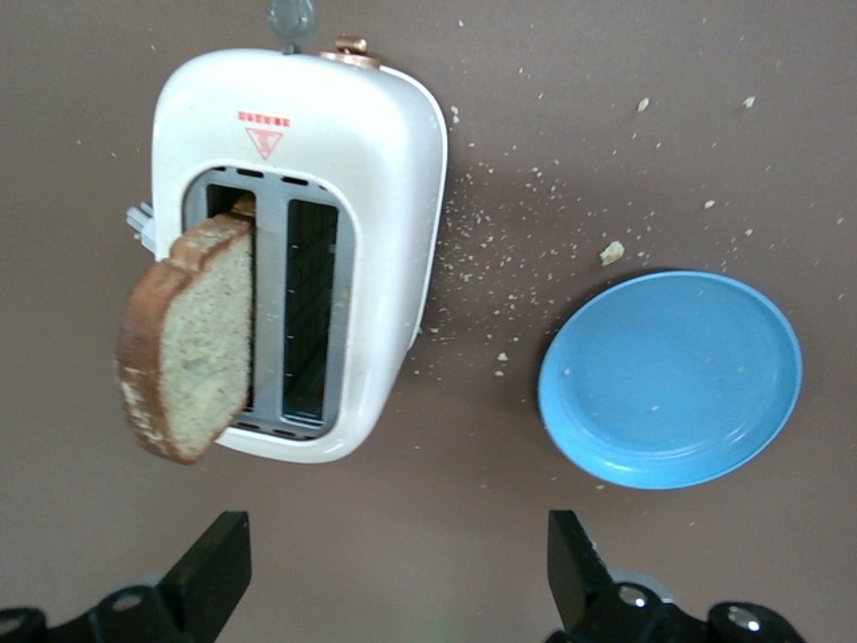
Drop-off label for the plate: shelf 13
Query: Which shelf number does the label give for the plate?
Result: Shelf 13
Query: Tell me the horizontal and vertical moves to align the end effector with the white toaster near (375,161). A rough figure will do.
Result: Needs 1 in left and 5 in up to point at the white toaster near (375,161).
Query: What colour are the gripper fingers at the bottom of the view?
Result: They are black.
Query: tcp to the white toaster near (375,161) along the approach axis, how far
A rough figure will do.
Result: 3 in along the approach axis.
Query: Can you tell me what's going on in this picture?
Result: A kitchen appliance with two slots is on a brown surface, with a slice of bread sticking out of one slot. A round plate is to its right, and crumbs are scattered around. Two dark gripper fingers reach in from the bottom edge.
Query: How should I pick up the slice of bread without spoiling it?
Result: Grip it gently by the crust so the soft middle isn't squashed.
